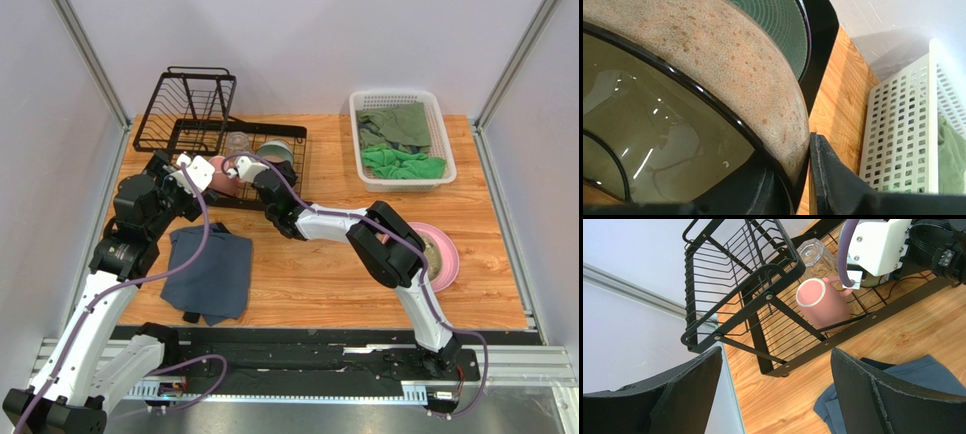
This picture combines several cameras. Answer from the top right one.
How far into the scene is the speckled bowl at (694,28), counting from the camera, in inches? 4.0
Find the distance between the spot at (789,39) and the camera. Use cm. 18.1
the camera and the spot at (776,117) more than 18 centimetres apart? no
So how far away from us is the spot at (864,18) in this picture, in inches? 17.6
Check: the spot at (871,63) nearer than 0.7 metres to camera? yes
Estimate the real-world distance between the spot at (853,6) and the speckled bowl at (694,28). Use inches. 14.6
